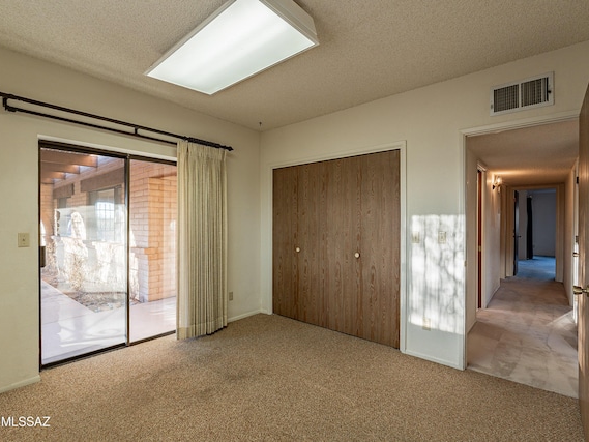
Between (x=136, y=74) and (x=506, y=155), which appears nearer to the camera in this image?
(x=136, y=74)

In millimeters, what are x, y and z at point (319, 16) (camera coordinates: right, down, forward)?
(164, -1361, 2000)

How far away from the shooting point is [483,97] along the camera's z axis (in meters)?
2.68

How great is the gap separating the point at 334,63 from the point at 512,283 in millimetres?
6811

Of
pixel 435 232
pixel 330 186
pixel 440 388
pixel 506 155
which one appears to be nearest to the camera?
pixel 440 388

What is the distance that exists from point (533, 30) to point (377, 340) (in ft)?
9.85

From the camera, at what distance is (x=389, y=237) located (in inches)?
128

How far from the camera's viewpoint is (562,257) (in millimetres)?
6949

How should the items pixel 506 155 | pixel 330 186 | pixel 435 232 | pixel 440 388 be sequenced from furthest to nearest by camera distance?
pixel 506 155 → pixel 330 186 → pixel 435 232 → pixel 440 388

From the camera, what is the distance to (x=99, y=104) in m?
2.86

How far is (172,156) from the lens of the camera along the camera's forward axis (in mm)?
3420

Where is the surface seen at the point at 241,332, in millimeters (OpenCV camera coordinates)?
(-639, 1348, 3623)

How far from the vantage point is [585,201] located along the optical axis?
1.93 meters

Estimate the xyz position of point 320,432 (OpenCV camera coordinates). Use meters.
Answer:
(0.16, 1.34, 1.92)

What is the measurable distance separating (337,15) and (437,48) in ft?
2.95

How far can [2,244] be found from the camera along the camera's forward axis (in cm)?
234

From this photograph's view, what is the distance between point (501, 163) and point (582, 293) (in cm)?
384

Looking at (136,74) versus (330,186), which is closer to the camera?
(136,74)

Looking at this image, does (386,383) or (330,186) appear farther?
(330,186)

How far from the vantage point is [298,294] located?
408cm

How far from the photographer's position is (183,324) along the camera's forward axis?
3.39m

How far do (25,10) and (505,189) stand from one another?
913 centimetres

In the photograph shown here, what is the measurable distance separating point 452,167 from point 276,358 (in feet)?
8.13
